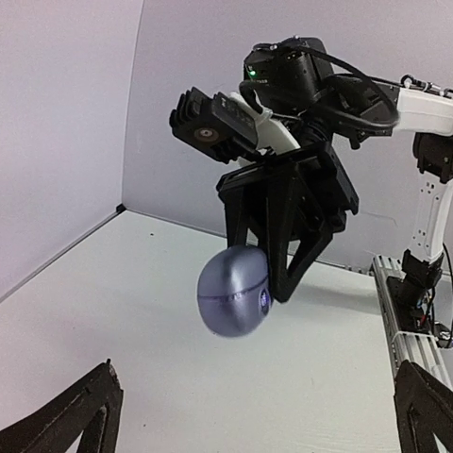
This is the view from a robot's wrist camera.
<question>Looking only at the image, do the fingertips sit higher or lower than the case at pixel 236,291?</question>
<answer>Lower.</answer>
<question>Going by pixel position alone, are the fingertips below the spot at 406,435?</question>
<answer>Nope.</answer>
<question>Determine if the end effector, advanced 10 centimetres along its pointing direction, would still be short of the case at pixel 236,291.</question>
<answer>Nope.</answer>
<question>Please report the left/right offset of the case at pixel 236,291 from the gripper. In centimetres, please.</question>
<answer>Left: 1.2 centimetres.</answer>
